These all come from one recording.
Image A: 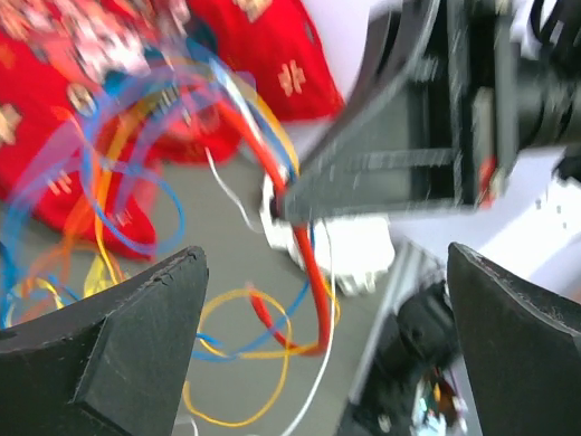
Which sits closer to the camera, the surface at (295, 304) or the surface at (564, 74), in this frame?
the surface at (564, 74)
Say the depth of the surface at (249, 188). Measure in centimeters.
75.8 cm
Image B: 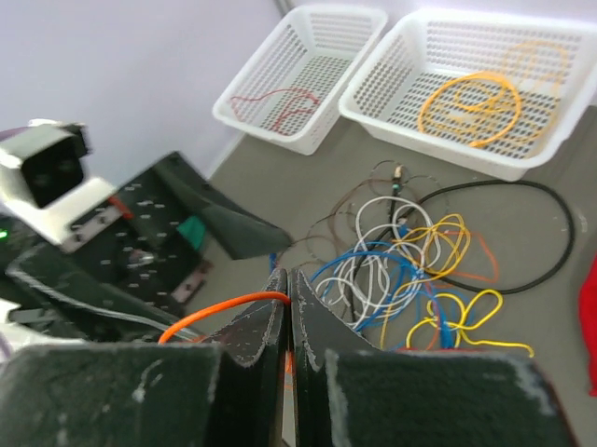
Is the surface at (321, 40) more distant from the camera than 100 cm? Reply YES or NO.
NO
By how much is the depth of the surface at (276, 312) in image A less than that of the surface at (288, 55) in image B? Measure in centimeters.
29.4 cm
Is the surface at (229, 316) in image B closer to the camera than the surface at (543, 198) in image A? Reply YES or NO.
NO
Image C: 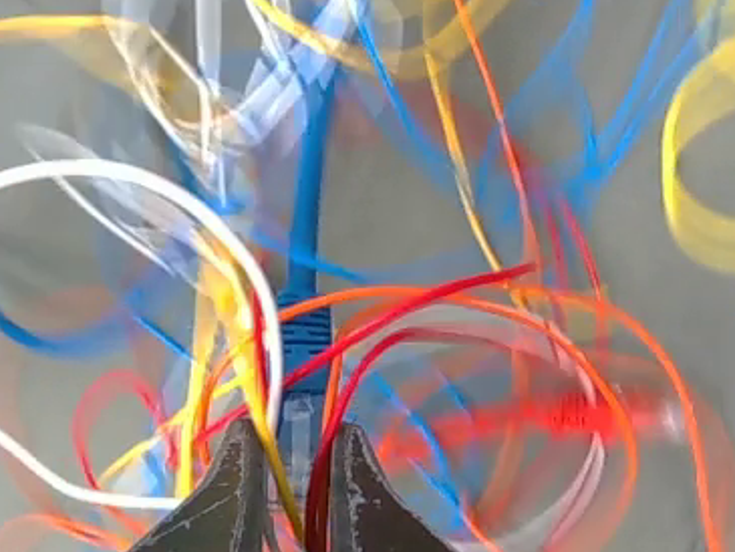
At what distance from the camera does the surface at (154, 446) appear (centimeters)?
32.7 cm
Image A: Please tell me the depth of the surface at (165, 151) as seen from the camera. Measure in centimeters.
68.8 cm
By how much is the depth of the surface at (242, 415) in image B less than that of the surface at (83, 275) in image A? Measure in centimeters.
45.7 cm
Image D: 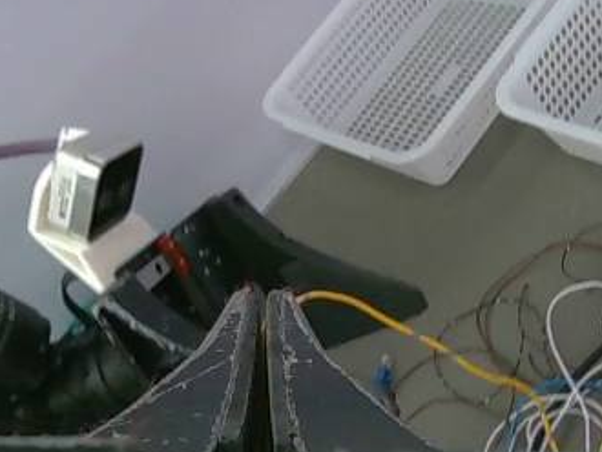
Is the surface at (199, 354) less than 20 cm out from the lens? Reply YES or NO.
YES
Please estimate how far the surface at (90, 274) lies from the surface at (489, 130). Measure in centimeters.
57.9 cm
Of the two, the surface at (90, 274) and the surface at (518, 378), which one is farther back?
the surface at (518, 378)
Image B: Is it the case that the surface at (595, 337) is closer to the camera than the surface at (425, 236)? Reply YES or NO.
YES
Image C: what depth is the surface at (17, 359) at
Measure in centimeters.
35.6 cm
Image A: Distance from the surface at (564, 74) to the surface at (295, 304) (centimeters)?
45.4 cm
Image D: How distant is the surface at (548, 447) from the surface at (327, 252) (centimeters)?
32.8 cm
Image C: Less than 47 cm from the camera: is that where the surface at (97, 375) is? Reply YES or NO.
YES
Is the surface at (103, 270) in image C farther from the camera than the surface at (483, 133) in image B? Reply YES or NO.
NO
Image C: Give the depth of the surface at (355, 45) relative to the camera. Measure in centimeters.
31.0 cm
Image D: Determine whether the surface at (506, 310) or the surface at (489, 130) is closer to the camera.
the surface at (506, 310)
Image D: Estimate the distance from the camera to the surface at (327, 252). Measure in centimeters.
82.1 cm
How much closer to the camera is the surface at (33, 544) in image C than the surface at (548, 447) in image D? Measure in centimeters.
23.6 cm
